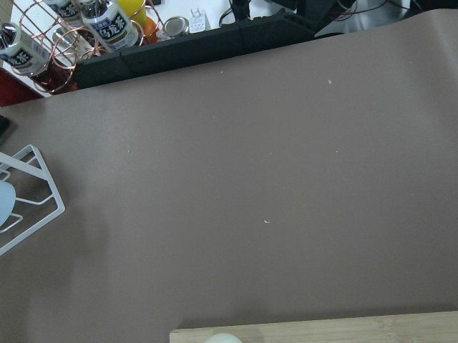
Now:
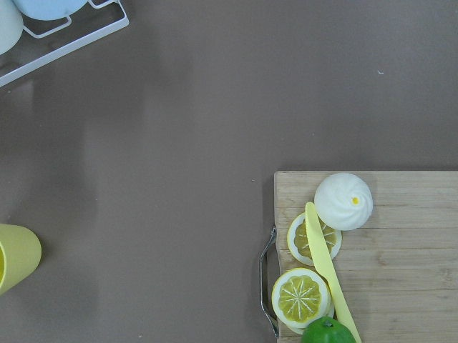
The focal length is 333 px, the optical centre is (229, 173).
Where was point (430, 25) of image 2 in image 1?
[311, 169]
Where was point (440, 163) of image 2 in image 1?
[337, 308]
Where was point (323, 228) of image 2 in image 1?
out of view
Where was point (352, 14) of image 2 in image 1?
[238, 172]
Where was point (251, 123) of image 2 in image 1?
[154, 284]
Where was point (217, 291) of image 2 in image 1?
out of view
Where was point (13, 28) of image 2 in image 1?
out of view
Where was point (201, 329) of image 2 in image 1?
out of view
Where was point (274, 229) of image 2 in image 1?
out of view
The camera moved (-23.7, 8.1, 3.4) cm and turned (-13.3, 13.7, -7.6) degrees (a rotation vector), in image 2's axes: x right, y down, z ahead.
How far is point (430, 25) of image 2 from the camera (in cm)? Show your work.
In image 1: (311, 169)
Lens distortion: small
With the camera's turn undone = (311, 169) rotated by (13.3, -13.7, 7.6) degrees = (236, 97)
Parallax in x = 236 - 430 = -194 px
Pixels from centre = 236 - 229 = 7 px
Depth = (focal length * move right - pixels from centre * move ahead) / parallax = (333 * (-23.7) - 7 * 3.4) / (-194) = (-7892.1 - 23.8) / (-194) = -7915.9 / (-194) = 40.8 cm
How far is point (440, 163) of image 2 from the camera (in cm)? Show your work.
In image 1: (337, 308)
Lens distortion: small
With the camera's turn undone = (337, 308) rotated by (13.3, -13.7, 7.6) degrees = (238, 227)
Parallax in x = 238 - 440 = -202 px
Pixels from centre = 238 - 229 = 9 px
Depth = (focal length * move right - pixels from centre * move ahead) / parallax = (333 * (-23.7) - 9 * 3.4) / (-202) = (-7892.1 - 30.6) / (-202) = -7922.7 / (-202) = 39.2 cm
